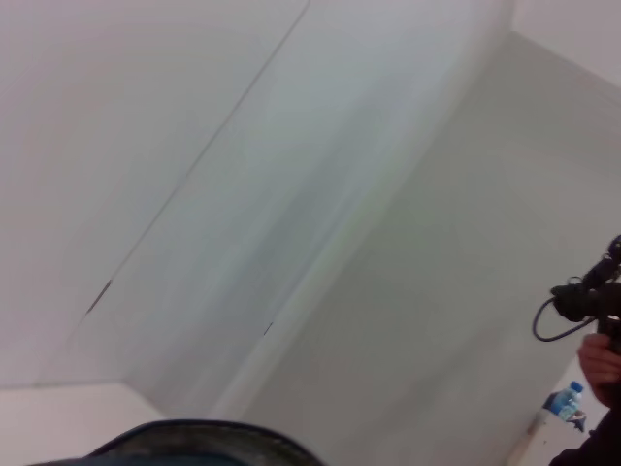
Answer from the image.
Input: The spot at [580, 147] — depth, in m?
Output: 1.584
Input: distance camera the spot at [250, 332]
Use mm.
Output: 1233
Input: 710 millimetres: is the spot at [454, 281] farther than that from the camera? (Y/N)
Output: Y
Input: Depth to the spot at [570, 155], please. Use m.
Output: 1.583
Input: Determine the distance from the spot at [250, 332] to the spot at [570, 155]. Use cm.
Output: 98.0
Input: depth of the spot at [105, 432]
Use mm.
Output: 687
